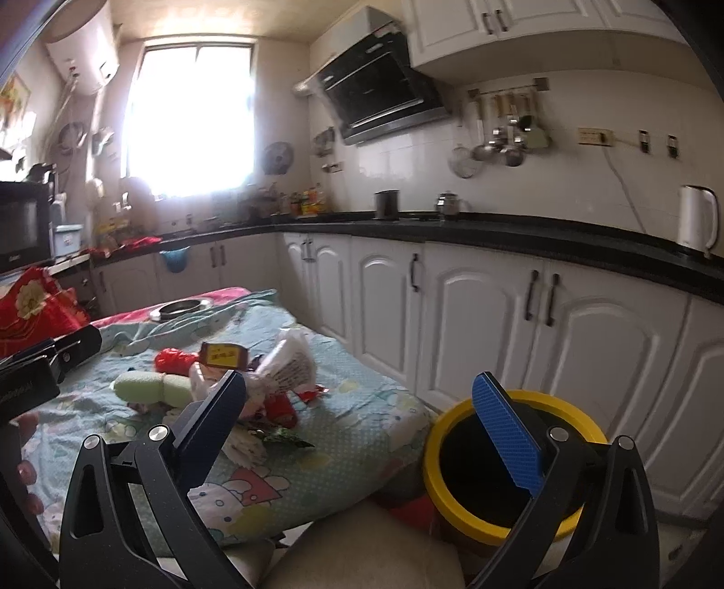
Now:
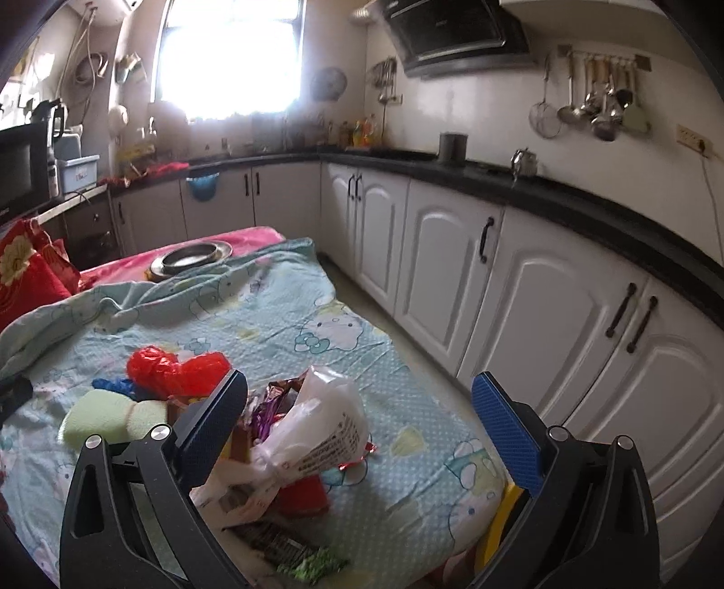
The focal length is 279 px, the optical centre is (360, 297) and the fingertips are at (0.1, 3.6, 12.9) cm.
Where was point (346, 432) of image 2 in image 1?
[301, 359]
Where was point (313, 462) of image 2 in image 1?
[284, 374]
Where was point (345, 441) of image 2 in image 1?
[302, 364]
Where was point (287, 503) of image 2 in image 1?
[270, 411]
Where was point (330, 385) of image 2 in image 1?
[290, 332]
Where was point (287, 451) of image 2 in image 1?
[269, 369]
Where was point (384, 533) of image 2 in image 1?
[335, 430]
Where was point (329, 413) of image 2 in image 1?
[291, 347]
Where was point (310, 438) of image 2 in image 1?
[281, 359]
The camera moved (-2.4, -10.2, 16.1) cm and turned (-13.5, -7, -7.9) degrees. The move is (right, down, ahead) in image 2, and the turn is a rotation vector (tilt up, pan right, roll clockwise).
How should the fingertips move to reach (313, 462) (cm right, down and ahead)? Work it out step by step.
In image 1: (284, 374)
Lens distortion: too large to triangulate
Depth by eye ≈ 15.5 cm
Right of the camera ≈ -3.0 cm
Down from the camera ≈ 10.6 cm
Offset = (right, down, depth) - fingertips = (-3.0, 10.6, 15.5) - (0.1, 3.6, 12.9) = (-3.1, 7.0, 2.6) cm
Would closing now pinch that exact spot? no
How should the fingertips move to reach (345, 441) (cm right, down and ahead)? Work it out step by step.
In image 1: (302, 364)
Lens distortion: too large to triangulate
Depth by eye ≈ 16.9 cm
Right of the camera ≈ -1.0 cm
Down from the camera ≈ 9.7 cm
Offset = (right, down, depth) - fingertips = (-1.0, 9.7, 16.9) - (0.1, 3.6, 12.9) = (-1.1, 6.1, 4.0) cm
Would closing now pinch that exact spot? no
